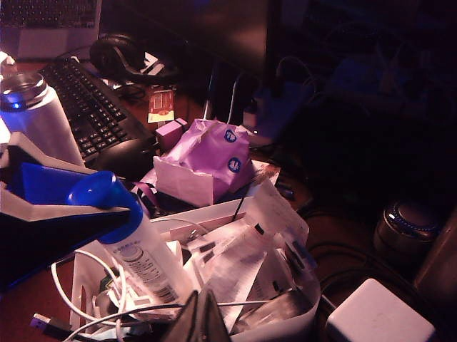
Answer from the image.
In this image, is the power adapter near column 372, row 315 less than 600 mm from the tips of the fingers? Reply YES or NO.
YES.
